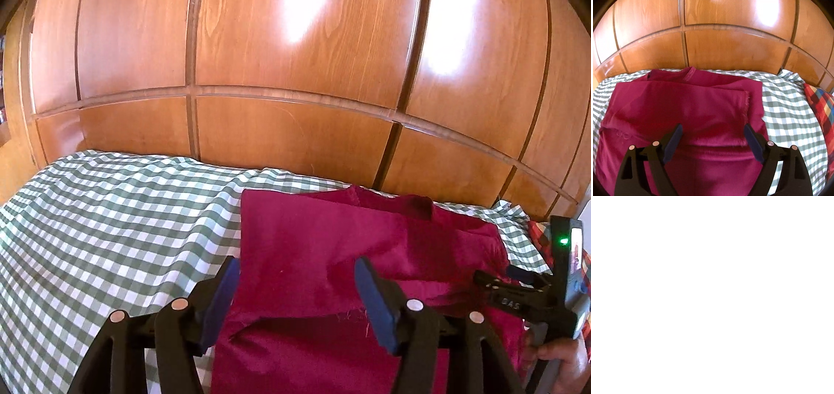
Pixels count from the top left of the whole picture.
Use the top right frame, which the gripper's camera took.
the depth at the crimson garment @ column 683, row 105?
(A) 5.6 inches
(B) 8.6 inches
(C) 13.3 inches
A
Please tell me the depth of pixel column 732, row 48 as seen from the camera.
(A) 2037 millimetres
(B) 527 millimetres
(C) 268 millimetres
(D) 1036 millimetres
C
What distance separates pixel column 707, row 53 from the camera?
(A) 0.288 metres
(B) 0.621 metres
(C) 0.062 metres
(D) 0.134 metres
A
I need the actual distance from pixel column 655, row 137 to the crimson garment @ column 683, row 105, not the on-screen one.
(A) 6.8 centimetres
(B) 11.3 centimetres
A
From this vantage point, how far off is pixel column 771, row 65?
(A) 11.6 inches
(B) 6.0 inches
A
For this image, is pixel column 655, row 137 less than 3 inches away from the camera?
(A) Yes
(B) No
B
